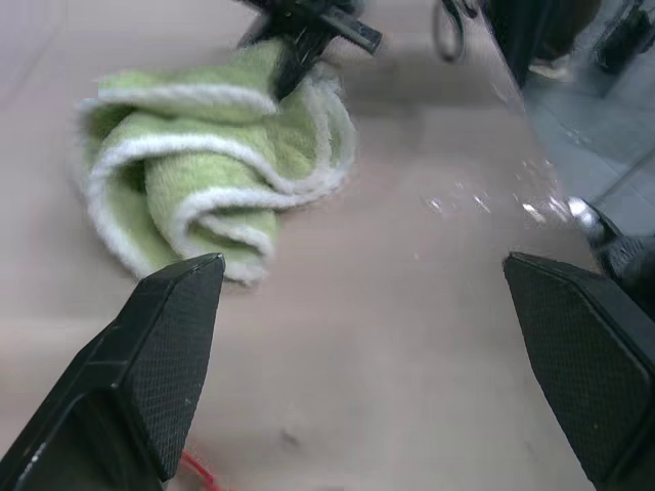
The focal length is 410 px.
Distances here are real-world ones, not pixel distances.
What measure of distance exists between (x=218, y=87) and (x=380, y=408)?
16.7 centimetres

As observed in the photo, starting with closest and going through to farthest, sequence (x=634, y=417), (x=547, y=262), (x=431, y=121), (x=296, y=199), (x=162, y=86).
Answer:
(x=634, y=417)
(x=547, y=262)
(x=162, y=86)
(x=296, y=199)
(x=431, y=121)

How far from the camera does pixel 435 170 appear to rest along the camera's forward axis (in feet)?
0.89

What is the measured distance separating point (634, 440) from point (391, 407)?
0.13 m

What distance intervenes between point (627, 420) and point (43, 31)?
463 mm

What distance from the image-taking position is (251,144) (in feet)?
0.69

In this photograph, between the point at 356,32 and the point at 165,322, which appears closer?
the point at 165,322

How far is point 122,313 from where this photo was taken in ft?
0.23

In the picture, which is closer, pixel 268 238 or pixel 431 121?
pixel 268 238

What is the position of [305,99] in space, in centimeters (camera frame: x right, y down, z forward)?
(-1.4, -9.2, 25.3)

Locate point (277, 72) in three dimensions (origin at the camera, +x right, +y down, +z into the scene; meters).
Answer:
(-0.028, -0.100, 0.229)

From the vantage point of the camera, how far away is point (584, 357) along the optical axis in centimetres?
6.9

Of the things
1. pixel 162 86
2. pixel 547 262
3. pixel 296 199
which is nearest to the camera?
pixel 547 262

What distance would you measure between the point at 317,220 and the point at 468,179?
10.9 cm

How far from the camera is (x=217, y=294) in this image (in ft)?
0.33

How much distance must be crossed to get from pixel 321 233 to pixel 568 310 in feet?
0.55

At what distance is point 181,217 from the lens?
0.18 m

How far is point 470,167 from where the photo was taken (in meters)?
0.28

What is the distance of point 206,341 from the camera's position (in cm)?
8.9

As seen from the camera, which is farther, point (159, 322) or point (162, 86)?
point (162, 86)

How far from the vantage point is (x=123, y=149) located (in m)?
0.18

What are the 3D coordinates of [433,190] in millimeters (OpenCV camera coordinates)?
(68, -36, 261)

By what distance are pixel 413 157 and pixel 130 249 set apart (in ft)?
0.61
